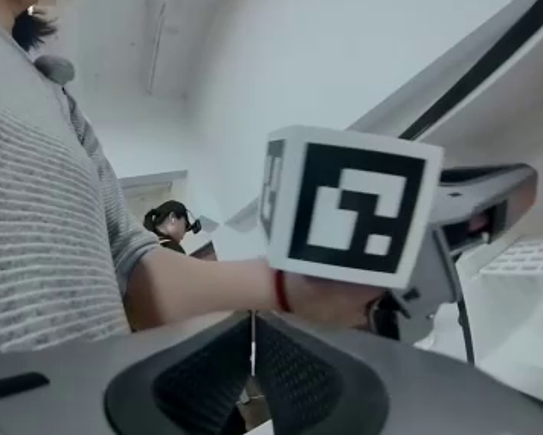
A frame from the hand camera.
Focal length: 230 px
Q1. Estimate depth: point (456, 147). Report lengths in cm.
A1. 34.0 centimetres

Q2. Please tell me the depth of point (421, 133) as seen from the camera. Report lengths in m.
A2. 0.307 metres

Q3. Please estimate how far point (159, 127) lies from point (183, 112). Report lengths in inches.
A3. 14.3 inches

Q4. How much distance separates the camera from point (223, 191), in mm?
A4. 2035 millimetres

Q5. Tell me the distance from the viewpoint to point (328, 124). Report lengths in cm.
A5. 96.8 centimetres

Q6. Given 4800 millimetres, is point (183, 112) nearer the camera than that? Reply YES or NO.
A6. YES

